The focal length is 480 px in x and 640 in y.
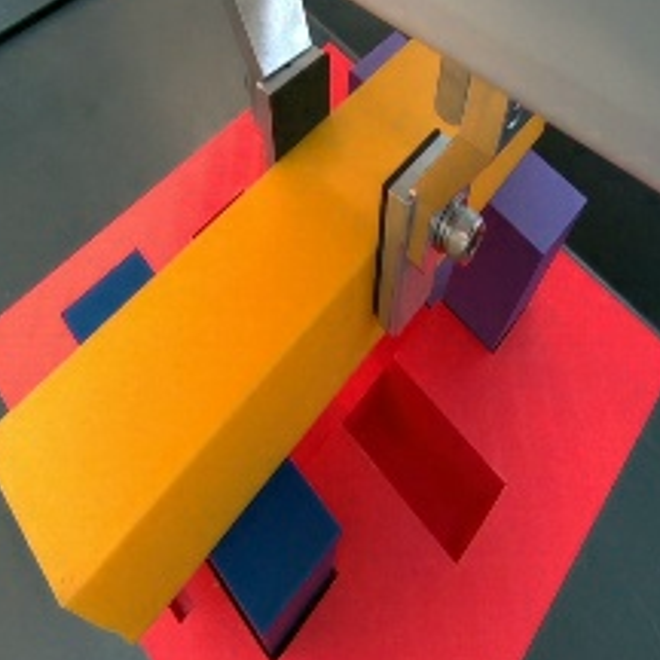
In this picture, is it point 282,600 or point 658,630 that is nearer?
point 282,600

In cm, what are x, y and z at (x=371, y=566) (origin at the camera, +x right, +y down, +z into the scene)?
(1.6, 6.8, 18.0)

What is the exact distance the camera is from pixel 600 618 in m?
0.230

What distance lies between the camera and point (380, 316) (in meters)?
0.132

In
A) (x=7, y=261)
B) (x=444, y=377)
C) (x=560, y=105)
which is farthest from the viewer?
(x=7, y=261)

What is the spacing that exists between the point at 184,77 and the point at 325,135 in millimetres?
261

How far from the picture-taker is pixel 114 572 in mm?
91

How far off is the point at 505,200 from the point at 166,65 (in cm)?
28.3

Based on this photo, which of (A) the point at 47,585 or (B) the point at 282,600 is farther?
(A) the point at 47,585

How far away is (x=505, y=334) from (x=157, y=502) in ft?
0.562

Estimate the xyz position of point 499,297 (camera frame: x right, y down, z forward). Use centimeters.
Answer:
(7.1, -1.0, 20.1)

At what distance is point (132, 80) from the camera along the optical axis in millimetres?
352

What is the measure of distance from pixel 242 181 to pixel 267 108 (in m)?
0.127

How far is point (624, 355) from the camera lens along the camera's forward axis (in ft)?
0.729

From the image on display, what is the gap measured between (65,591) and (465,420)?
0.162 m

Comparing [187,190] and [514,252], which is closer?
[514,252]

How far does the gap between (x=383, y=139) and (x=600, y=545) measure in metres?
0.204

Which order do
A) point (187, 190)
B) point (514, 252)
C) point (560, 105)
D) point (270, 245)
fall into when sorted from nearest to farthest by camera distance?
point (560, 105) < point (270, 245) < point (514, 252) < point (187, 190)

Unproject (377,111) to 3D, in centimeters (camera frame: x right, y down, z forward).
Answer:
(1.4, -4.9, 14.6)

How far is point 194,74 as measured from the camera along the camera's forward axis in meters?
0.358

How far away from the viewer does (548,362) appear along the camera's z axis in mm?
219

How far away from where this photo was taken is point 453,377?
0.214 metres

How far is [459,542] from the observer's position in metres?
0.220
